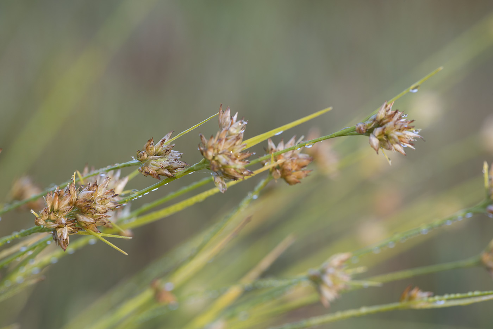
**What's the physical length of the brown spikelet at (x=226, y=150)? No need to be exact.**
about 1 cm

